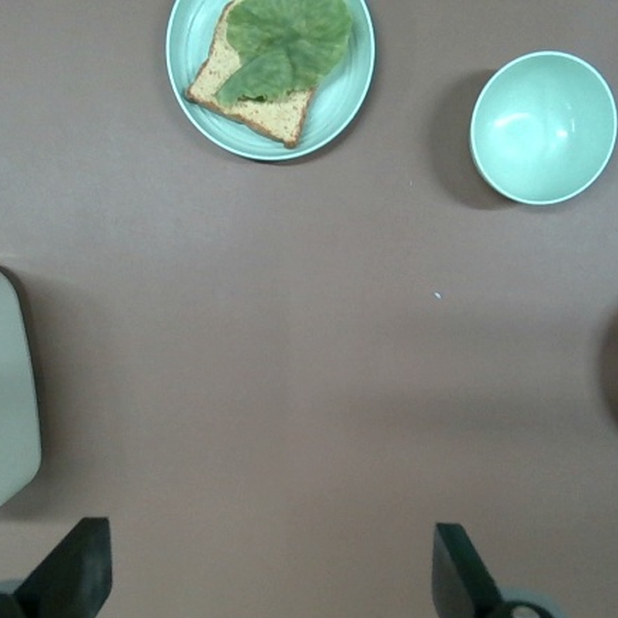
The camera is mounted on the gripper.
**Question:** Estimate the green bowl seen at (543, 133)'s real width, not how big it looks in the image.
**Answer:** 5.2 inches

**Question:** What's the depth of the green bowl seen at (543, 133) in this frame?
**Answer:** 21.1 inches

